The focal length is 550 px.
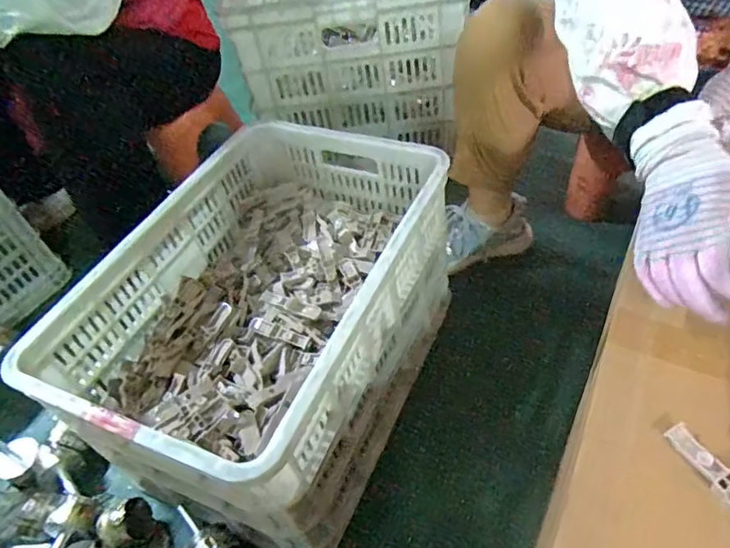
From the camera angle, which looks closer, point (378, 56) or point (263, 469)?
point (263, 469)

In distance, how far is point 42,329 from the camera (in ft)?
2.27

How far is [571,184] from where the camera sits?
3.635 feet

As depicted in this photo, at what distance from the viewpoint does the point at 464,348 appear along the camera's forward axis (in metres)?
0.92

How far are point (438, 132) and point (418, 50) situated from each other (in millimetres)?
193

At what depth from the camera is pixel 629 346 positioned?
49.3cm

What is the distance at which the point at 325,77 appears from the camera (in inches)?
44.05

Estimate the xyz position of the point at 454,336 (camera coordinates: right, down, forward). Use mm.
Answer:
(158, 109, 939)

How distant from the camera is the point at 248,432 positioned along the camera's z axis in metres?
0.65

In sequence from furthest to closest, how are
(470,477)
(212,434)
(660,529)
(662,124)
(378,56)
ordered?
(378,56) > (470,477) > (212,434) > (662,124) > (660,529)

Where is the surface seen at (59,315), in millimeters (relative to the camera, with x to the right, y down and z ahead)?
(-377, 52, 706)

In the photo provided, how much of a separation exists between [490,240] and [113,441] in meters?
0.68

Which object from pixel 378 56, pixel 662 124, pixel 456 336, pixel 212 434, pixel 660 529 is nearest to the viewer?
pixel 660 529

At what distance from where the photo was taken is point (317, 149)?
0.92m

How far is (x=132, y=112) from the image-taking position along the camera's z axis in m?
1.21

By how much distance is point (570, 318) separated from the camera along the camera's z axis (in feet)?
2.94

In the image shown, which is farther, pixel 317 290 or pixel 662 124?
pixel 317 290

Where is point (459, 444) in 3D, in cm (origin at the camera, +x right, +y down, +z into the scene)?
(14.5, 25.8, 81.8)

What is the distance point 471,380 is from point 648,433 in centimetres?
46.4

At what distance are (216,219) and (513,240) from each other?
0.53m

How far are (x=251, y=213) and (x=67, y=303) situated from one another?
327 mm

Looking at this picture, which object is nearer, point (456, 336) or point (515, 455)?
point (515, 455)

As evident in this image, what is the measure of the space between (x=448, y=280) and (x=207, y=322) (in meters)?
0.43
